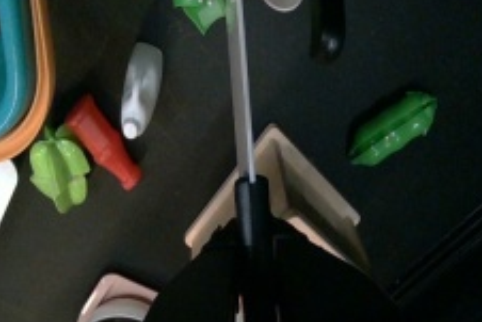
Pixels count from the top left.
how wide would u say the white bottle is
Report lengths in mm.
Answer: 25 millimetres.
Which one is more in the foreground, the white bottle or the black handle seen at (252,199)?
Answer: The black handle.
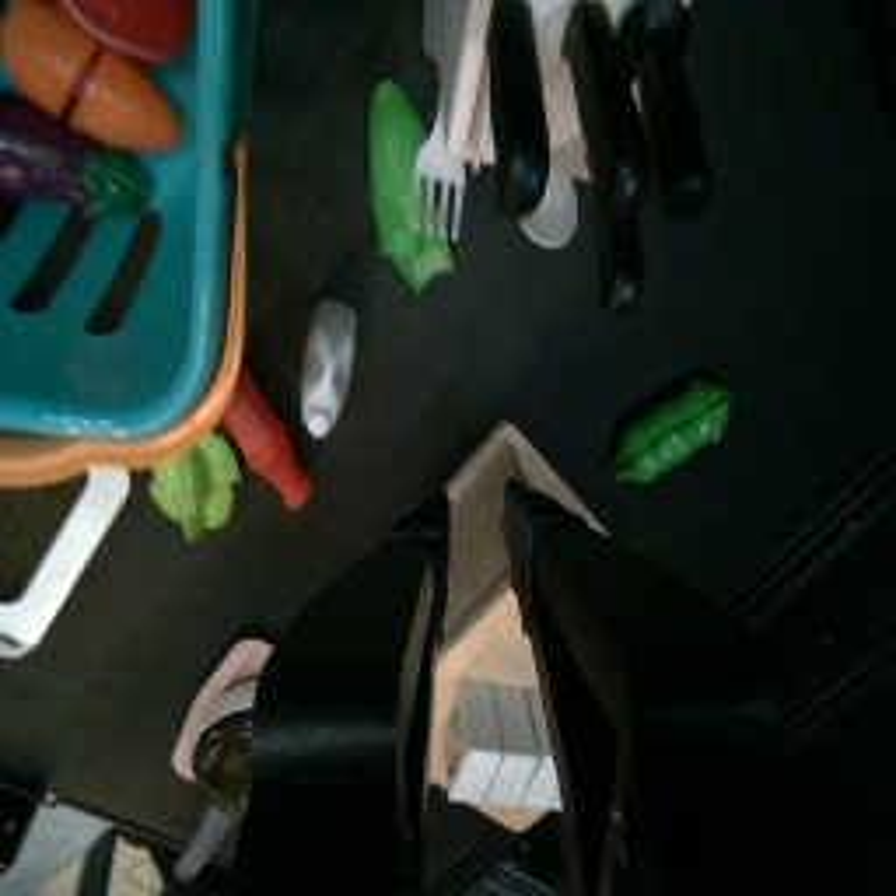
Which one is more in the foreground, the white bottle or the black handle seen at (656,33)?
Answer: The black handle.
